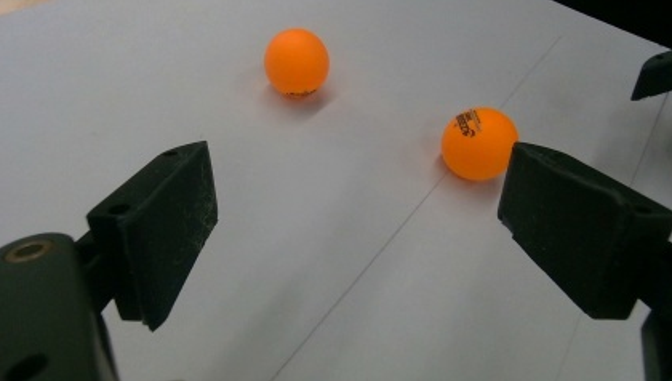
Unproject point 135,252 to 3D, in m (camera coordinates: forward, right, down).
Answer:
(0.066, -0.038, 0.012)

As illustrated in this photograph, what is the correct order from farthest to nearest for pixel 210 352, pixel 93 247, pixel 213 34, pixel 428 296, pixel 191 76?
pixel 213 34 > pixel 191 76 > pixel 428 296 > pixel 210 352 > pixel 93 247

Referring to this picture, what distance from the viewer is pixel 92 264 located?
0.210 feet

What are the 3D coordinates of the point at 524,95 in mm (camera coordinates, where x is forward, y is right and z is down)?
(258, 140, -71)

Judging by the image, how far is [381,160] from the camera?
20.5 centimetres

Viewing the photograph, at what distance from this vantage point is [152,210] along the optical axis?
0.07 metres

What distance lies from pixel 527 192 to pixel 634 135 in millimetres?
233

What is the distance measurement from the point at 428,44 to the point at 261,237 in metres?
0.21

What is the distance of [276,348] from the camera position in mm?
143

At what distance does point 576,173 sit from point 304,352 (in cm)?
11.8

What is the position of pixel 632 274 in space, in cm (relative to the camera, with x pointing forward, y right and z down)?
(6.7, 5.8, 1.6)

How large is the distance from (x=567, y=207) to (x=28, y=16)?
338 millimetres

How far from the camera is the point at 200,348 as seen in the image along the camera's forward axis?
0.14 metres

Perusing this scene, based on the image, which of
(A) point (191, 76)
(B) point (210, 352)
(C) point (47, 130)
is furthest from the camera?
(A) point (191, 76)

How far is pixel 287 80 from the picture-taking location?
0.20 meters

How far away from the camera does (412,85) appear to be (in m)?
0.25

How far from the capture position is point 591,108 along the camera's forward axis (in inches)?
10.18

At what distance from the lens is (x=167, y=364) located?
0.441 feet

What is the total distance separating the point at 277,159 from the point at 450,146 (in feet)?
0.31

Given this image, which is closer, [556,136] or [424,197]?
[424,197]

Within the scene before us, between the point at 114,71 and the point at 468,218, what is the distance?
0.23m

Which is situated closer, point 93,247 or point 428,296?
point 93,247
